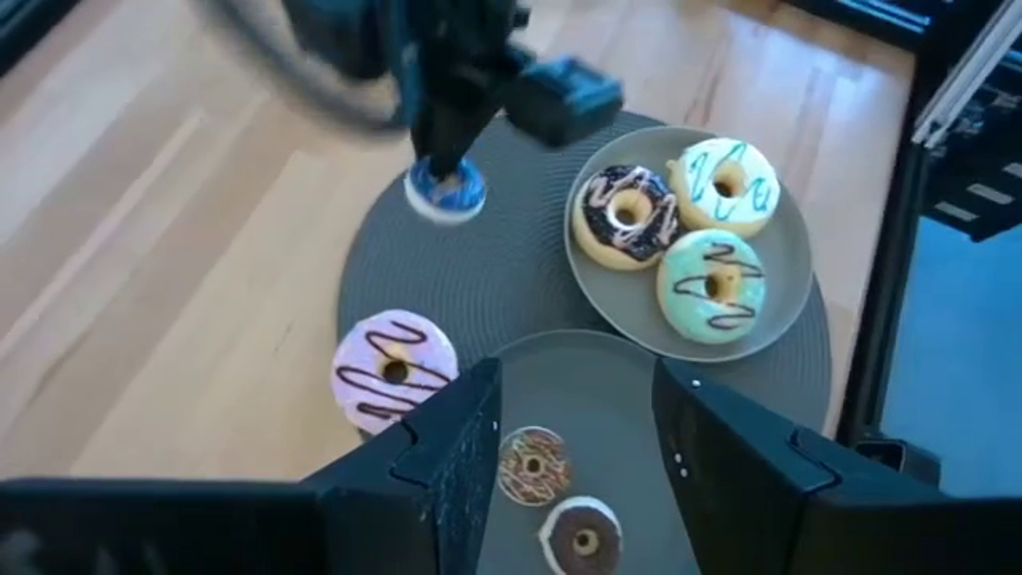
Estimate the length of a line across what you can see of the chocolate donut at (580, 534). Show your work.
Actual span ~ 5.0 cm
Edges: (540, 535), (620, 535)
Span in the image = 620 - 540 = 80 px
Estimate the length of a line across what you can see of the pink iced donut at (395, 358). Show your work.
Actual span ~ 7.9 cm
Edges: (337, 401), (438, 327)
Span in the image = sqrt((438 - 337)**2 + (401 - 327)**2) = 125 px
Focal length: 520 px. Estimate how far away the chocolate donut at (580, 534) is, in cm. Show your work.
Distance = focal length * actual span / span in the image = 520 * 5.0 / 80 = 32.5 cm
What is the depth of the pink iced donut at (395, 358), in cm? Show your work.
Distance = focal length * actual span / span in the image = 520 * 7.9 / 125 = 32.9 cm
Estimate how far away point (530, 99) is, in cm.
21.8
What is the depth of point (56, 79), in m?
0.423
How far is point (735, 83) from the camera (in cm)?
47.9
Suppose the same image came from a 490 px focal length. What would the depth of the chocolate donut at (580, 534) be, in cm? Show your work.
Distance = focal length * actual span / span in the image = 490 * 5.0 / 80 = 30.6 cm
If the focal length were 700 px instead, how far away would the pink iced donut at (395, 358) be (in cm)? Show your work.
Distance = focal length * actual span / span in the image = 700 * 7.9 / 125 = 44.2 cm
